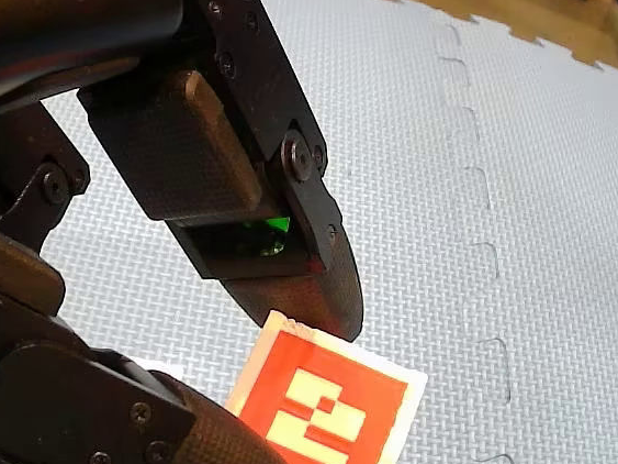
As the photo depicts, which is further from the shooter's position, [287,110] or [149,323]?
[149,323]

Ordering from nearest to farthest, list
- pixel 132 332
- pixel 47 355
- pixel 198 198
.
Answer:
1. pixel 47 355
2. pixel 198 198
3. pixel 132 332

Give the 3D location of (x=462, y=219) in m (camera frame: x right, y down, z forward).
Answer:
(0.075, -0.007, 0.350)

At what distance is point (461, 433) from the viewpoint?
267 mm

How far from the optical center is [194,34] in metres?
0.099

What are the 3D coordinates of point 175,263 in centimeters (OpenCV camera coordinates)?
(-5.5, 1.3, 30.1)

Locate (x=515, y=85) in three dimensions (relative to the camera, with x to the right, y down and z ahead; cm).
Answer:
(13.5, -9.6, 44.8)

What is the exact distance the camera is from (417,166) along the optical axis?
371mm

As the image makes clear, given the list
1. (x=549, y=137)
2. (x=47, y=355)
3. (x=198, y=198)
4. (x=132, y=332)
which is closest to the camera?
(x=47, y=355)

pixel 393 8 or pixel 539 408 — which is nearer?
pixel 539 408

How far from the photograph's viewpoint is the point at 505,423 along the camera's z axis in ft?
0.902

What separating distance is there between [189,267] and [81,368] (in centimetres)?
22.0

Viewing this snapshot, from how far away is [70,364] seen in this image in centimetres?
8.1

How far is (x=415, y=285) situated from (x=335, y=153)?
0.086 meters

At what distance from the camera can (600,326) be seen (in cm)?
32.1

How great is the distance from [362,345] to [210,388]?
2.47 inches

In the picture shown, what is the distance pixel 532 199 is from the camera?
371 millimetres

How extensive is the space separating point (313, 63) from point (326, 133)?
64mm

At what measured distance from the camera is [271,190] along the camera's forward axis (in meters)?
0.118

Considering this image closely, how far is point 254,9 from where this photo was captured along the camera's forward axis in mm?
111

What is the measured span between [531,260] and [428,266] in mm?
58

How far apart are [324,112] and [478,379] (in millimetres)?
169
